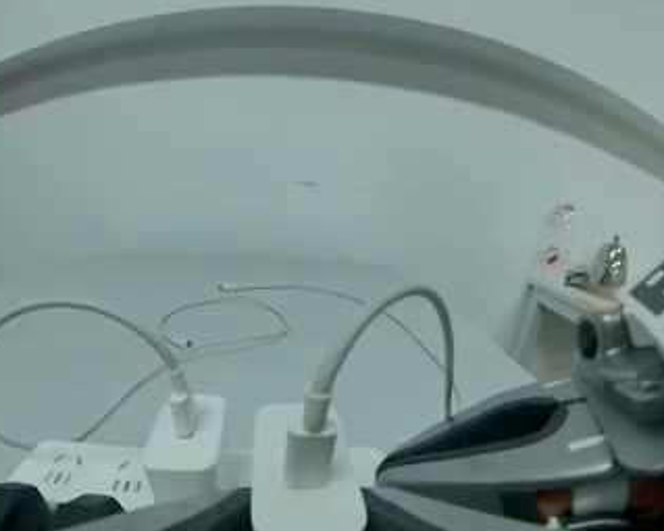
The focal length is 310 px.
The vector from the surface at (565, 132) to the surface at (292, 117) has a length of 96 cm.
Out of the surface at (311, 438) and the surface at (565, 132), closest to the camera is the surface at (311, 438).
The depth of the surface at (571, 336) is 112 cm.
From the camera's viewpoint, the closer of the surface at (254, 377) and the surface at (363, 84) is the surface at (254, 377).
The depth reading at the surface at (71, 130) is 97 cm.
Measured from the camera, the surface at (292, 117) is 101 cm away.
